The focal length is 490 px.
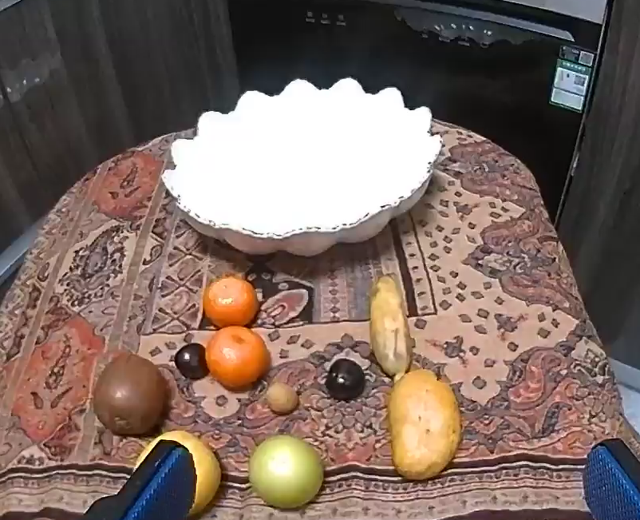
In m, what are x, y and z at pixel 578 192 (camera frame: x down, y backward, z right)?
(-0.102, -0.626, 0.362)

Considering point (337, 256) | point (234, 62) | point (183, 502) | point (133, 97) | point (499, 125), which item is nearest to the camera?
point (183, 502)

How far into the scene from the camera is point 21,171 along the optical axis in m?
0.609

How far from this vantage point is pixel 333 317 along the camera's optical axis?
1.366 feet

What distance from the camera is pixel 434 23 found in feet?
1.946

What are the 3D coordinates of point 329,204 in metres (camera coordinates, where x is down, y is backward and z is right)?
(-0.058, -0.516, 0.009)

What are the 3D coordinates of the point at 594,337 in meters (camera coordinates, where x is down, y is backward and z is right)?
(0.063, -0.366, 0.230)

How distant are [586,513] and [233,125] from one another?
536 millimetres

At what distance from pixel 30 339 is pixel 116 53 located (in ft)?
1.514

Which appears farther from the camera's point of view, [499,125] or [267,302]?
[499,125]

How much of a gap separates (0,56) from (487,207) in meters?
0.641

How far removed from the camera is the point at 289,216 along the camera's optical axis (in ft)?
1.672

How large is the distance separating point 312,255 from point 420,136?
186 millimetres

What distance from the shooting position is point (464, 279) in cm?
42.8

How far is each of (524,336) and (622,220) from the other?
1.226 feet

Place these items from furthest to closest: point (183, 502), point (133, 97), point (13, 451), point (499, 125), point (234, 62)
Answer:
point (234, 62)
point (133, 97)
point (499, 125)
point (13, 451)
point (183, 502)

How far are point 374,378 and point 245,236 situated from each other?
15.9 cm

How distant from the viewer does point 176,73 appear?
2.602 ft

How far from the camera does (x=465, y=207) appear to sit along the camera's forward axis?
49.9 cm

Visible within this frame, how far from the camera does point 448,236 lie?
46.9 cm

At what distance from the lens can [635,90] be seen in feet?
1.587

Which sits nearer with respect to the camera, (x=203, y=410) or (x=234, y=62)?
(x=203, y=410)

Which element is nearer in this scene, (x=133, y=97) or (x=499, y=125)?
(x=499, y=125)
